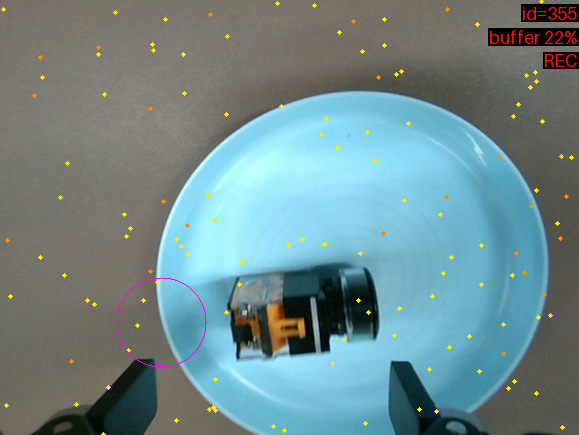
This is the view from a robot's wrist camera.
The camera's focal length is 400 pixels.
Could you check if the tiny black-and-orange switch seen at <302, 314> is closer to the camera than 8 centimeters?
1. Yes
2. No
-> 2
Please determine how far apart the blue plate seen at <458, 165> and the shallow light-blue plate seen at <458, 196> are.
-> 1.5 centimeters
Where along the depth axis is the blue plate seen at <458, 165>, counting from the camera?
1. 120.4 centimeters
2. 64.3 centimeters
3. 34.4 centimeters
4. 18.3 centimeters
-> 4
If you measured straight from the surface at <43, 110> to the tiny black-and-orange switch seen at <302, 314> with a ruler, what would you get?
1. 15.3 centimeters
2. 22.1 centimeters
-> 1
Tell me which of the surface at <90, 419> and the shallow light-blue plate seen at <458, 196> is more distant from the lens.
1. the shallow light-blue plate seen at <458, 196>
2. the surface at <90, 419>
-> 1
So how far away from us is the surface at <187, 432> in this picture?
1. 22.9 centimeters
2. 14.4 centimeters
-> 1
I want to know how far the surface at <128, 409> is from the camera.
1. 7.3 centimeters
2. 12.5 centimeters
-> 2
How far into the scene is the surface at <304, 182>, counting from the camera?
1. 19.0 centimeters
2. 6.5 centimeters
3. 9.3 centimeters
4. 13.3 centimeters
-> 1
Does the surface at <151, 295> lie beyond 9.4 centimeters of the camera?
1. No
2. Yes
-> 2
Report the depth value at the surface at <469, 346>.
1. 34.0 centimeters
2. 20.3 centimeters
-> 2
